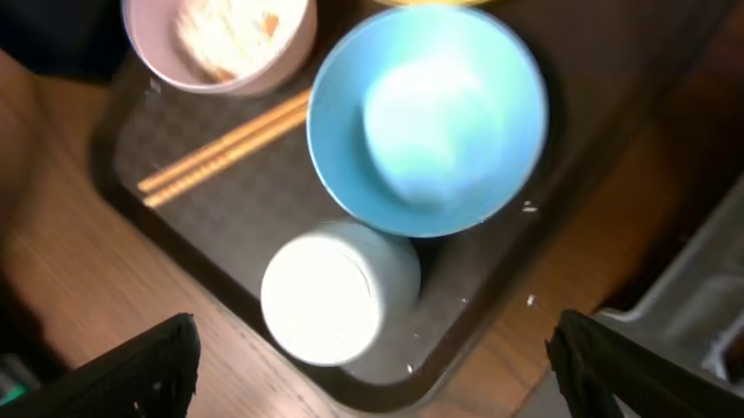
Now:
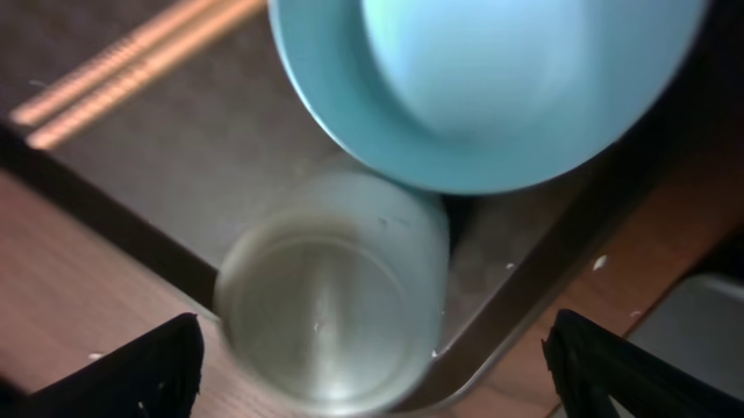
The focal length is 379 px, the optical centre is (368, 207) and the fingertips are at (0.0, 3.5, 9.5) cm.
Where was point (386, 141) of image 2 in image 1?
[369, 205]
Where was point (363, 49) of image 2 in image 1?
[363, 149]
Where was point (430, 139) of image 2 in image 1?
[403, 206]
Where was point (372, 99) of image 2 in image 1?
[365, 180]
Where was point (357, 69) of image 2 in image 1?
[357, 161]
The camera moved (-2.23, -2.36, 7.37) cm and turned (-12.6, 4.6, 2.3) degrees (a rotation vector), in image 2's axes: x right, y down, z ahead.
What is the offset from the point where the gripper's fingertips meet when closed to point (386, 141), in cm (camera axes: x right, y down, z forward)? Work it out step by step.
In image 1: (369, 205)
Lens distortion: small
With the camera's turn undone = (369, 205) rotated by (12.6, -4.6, -2.3) degrees = (336, 121)
Shift in x = 336 - 386 = -50 px
Pixels from centre = 336 - 368 = -32 px
Depth = (focal length * move right - pixels from centre * move ahead) / shift = (379 * (-2.23) - (-32) * 7.37) / (-50) = (-845.17 - (-235.84)) / (-50) = -609.33 / (-50) = 12.2 cm
Right of the camera = (x - centre x) * depth / focal length = (386 - 368) * 12.2 / 379 = 0.6 cm
Down from the camera = (y - centre y) * depth / focal length = (141 - 207) * 12.2 / 379 = -2.1 cm
Offset = (right, down, depth) - fingertips = (0.6, -2.1, 12.2) - (0.0, 3.5, 9.5) = (0.6, -5.6, 2.7) cm
Between the fingers? no
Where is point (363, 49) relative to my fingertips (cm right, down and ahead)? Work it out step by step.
In image 1: (363, 149)
Lens distortion: small
With the camera's turn undone = (363, 149) rotated by (12.6, -4.6, -2.3) degrees = (327, 60)
Shift in x = 327 - 363 = -36 px
Pixels from centre = 327 - 368 = -41 px
Depth = (focal length * move right - pixels from centre * move ahead) / shift = (379 * (-2.23) - (-41) * 7.37) / (-36) = (-845.17 - (-302.17)) / (-36) = -543 / (-36) = 15.1 cm
Right of the camera = (x - centre x) * depth / focal length = (363 - 368) * 15.1 / 379 = -0.2 cm
Down from the camera = (y - centre y) * depth / focal length = (49 - 207) * 15.1 / 379 = -6.3 cm
Offset = (right, down, depth) - fingertips = (-0.2, -6.3, 15.1) - (0.0, 3.5, 9.5) = (-0.2, -9.8, 5.6) cm
Between the fingers? no
